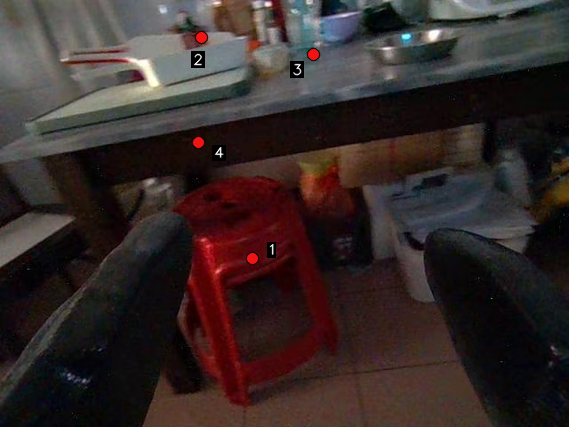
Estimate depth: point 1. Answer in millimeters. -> 752
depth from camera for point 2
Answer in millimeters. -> 742
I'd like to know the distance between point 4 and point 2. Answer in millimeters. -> 310
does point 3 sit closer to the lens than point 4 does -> No
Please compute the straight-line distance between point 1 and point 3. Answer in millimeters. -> 476
